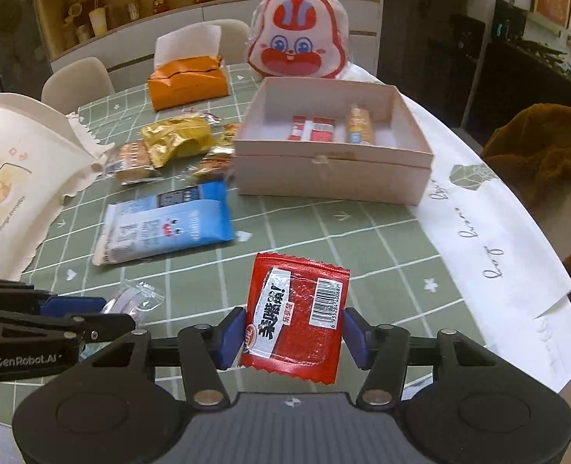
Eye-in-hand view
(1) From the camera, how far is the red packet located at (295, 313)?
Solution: 12.9 centimeters
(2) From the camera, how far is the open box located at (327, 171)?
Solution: 27.2 centimeters
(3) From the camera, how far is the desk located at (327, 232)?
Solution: 26.3 centimeters
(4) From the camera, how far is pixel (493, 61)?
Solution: 137.2 centimeters
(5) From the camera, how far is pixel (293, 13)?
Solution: 42.6 centimeters
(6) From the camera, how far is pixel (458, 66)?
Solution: 164.9 centimeters
